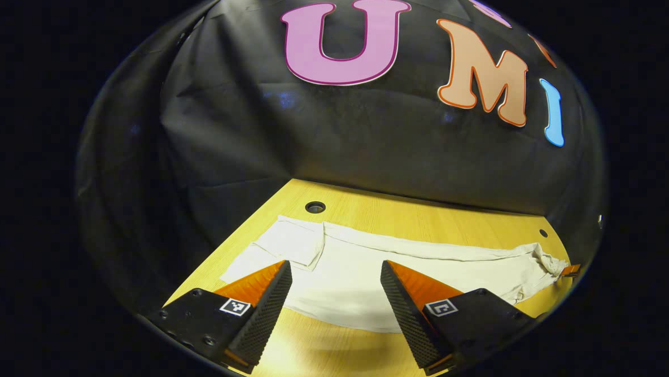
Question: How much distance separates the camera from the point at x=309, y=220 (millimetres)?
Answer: Maybe 433 mm.

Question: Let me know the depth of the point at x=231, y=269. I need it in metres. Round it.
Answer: Looks like 0.27 m.

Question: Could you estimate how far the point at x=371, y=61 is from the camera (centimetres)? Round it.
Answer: Roughly 30 cm.

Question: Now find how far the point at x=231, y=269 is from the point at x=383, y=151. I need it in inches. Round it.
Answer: Roughly 18 in.

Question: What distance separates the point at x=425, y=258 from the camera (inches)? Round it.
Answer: The depth is 12 in.

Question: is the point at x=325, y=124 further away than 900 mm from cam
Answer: no

